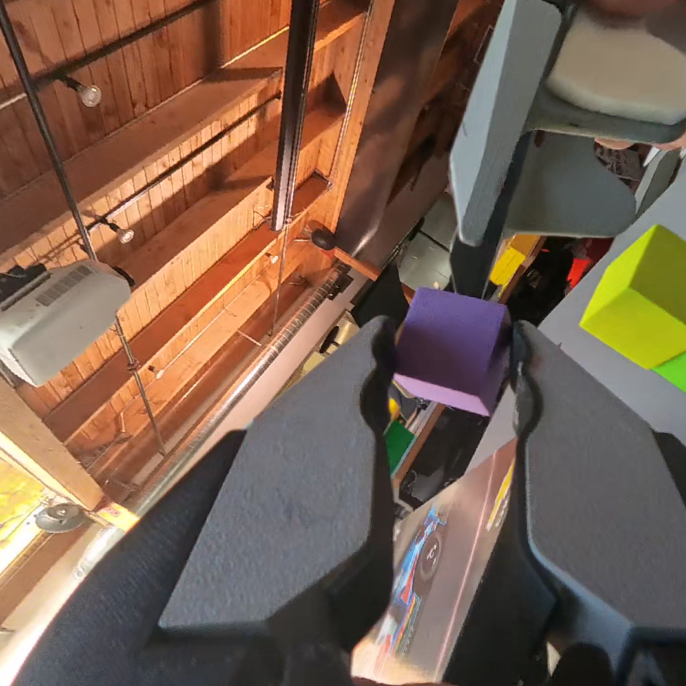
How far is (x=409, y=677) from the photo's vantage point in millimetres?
198

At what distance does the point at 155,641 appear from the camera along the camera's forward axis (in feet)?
0.21

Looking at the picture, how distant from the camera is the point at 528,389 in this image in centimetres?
9.8

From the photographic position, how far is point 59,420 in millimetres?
5476
